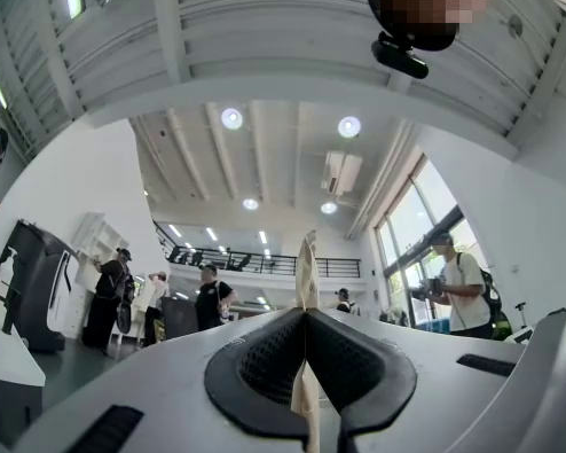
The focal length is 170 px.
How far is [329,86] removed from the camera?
107.7 cm

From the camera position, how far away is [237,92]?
46.63 inches

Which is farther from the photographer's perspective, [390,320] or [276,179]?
[276,179]

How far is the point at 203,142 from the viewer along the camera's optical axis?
5.735 m

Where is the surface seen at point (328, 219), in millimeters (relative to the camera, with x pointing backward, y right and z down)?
(-7647, 2049, -311)

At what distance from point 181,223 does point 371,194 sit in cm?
788.5

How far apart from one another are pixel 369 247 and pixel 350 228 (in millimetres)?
1283

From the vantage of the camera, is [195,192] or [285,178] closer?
[285,178]

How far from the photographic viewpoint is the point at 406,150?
11.744 feet

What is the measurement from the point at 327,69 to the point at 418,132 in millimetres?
3504

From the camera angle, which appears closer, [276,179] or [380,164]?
[380,164]

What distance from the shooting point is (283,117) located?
184.75 inches

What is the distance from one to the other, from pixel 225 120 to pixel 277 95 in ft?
11.588

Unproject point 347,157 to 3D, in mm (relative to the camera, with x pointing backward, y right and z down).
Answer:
(-4625, 1868, -2024)

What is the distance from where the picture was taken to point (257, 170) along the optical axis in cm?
661.4

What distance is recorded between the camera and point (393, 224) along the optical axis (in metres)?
4.920

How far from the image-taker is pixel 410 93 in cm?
103.6
